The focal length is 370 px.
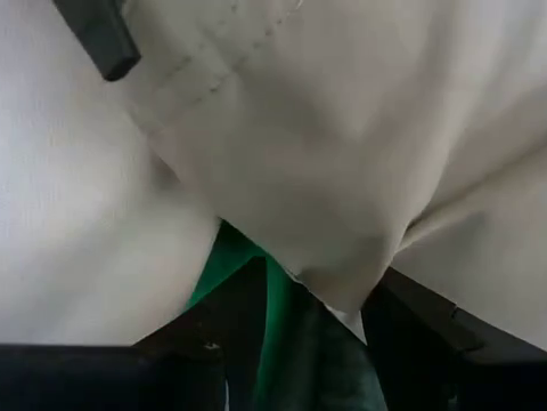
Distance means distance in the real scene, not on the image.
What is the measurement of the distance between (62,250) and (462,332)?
87 millimetres

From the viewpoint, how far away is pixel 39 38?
0.09 m

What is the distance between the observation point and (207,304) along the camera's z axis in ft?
0.24

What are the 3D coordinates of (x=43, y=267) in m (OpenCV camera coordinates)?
(-0.053, 0.014, 0.084)

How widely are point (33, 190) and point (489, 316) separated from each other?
0.15 m

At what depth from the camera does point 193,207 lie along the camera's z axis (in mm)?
106

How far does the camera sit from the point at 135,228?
0.318 feet

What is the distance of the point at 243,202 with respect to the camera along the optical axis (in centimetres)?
10.4

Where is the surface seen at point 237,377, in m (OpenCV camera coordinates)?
(-0.007, 0.031, 0.067)

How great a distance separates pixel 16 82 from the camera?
8.4 cm

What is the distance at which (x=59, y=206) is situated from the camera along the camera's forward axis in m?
0.09

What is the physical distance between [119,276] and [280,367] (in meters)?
0.06

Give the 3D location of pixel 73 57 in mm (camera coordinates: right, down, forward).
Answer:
(-50, -37, 90)

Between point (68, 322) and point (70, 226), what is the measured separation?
0.90 inches

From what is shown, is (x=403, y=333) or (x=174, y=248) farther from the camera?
(x=174, y=248)

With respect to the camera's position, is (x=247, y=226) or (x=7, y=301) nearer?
(x=7, y=301)

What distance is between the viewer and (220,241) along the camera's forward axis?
4.33 inches

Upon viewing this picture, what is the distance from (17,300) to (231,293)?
0.05 meters

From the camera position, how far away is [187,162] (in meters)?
0.10
